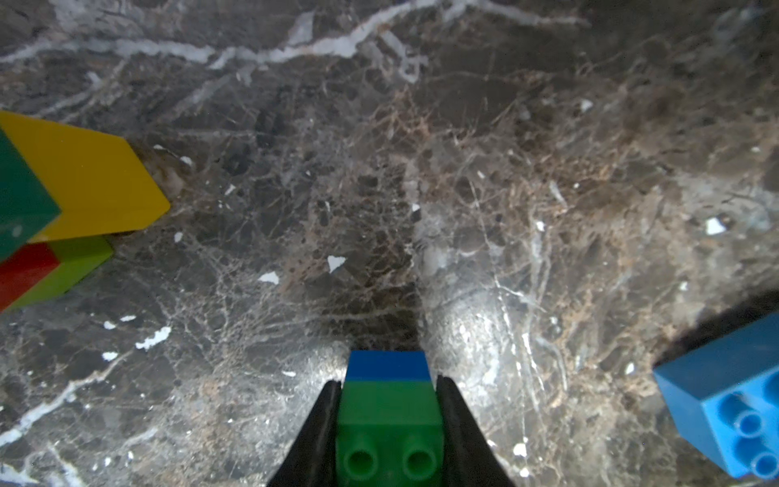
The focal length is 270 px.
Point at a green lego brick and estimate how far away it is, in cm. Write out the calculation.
Location: (390, 423)
Opposite edges: (338, 434), (443, 434)
Span in pixels = 443 - 338 = 105 px
Actual span ≈ 2.8 cm
Distance = focal length * actual span / span in pixels = 270 * 2.8 / 105 = 7.2 cm
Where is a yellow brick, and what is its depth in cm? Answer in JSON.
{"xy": [87, 168], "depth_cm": 8.8}
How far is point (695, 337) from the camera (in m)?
0.112
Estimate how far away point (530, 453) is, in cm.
12.0
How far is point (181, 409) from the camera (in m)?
0.123
